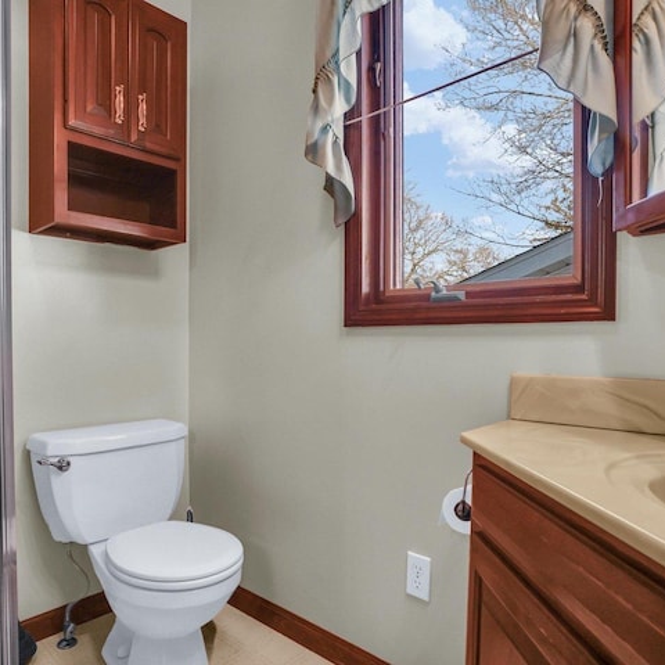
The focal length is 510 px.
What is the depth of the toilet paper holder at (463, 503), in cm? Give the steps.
Endpoints: (469, 470), (468, 521)
Physical span ≈ 12.6 cm
Span in the image = sqrt((469 - 468)^2 + (521 - 470)^2) = 51 px
Depth = focal length * physical span / span in the image = 510 * 12.6 / 51 = 126.0 cm
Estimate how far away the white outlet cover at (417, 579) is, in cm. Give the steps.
Endpoints: (419, 553), (418, 599)
Physical span ≈ 13.0 cm
Span in the image = sqrt((419 - 418)^2 + (599 - 553)^2) = 46 px
Depth = focal length * physical span / span in the image = 510 * 13.0 / 46 = 144.1 cm
